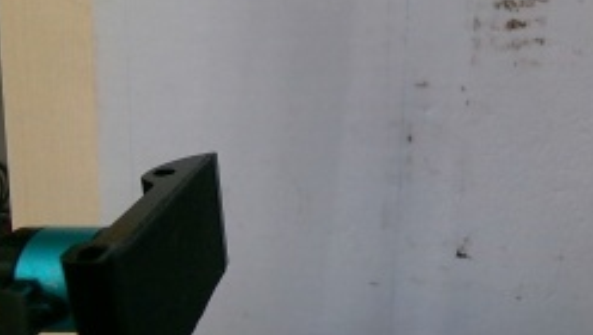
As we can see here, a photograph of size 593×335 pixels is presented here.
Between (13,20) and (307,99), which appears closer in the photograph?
(307,99)

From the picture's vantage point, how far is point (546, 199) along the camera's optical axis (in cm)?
27.9

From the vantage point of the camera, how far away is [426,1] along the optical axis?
0.934 feet

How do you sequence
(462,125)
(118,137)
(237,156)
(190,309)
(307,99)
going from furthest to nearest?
(118,137) > (237,156) > (307,99) > (462,125) > (190,309)

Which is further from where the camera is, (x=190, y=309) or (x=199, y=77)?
(x=199, y=77)

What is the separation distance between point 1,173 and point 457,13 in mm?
1247

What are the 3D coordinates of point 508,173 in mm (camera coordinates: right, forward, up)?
(122, 284, -3)

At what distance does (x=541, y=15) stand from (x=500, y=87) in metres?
0.044

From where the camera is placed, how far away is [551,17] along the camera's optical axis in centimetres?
26.4

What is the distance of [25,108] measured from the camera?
1.343ft

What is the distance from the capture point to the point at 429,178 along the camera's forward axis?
0.983ft

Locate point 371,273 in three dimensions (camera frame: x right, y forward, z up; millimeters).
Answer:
(48, 321, -66)

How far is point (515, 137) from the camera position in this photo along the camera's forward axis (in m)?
0.280

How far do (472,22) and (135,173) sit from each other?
23.5cm

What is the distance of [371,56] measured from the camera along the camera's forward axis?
30.0cm

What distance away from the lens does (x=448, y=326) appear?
0.310 meters

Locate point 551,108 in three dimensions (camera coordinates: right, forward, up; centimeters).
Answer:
(14.1, 27.1, 3.3)

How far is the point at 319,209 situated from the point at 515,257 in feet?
0.400

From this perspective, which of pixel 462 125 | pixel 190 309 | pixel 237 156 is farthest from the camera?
pixel 237 156

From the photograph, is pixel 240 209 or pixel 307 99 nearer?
pixel 307 99

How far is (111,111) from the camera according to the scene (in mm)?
362

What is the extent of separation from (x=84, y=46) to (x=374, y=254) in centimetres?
24.4
